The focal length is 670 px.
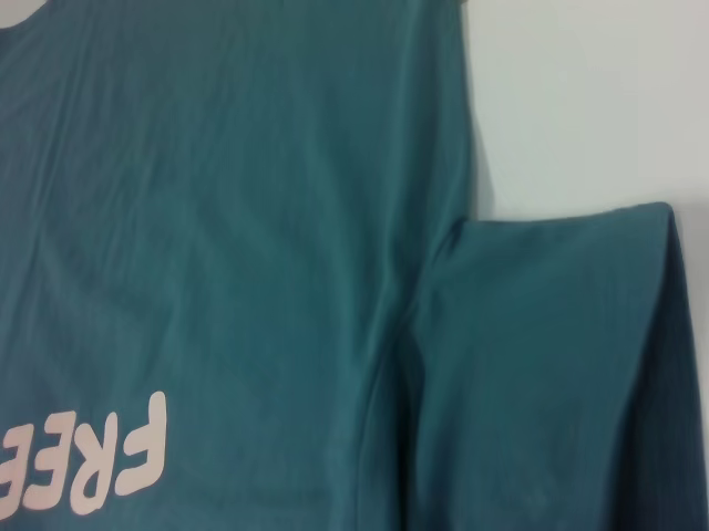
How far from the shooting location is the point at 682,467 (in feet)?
0.661

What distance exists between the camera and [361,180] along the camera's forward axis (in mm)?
324

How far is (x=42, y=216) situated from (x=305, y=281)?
29.3cm

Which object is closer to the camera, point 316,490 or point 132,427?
point 316,490

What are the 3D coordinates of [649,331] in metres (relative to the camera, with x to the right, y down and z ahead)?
(0.094, 0.020, 0.221)

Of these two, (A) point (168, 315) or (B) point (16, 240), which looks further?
(B) point (16, 240)

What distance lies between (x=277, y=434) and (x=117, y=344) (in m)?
0.144

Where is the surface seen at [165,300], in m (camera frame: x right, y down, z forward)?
(-0.109, 0.018, 0.377)

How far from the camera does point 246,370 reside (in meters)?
0.317

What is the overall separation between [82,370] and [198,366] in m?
0.101

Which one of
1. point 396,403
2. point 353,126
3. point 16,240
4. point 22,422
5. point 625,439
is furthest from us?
point 16,240

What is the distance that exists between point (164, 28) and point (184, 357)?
29.9cm

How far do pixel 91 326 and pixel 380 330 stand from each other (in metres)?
0.219

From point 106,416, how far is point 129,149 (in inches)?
7.86

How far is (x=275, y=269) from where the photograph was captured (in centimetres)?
33.4

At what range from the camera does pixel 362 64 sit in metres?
0.362

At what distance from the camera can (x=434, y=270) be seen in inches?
10.84

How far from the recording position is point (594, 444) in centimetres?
21.7

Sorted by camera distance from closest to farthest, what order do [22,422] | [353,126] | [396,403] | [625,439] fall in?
1. [625,439]
2. [396,403]
3. [353,126]
4. [22,422]

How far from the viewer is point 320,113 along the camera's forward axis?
1.200ft

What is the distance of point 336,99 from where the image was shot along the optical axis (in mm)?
363

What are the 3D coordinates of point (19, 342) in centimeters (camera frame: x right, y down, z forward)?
(-22.7, 4.9, 45.2)
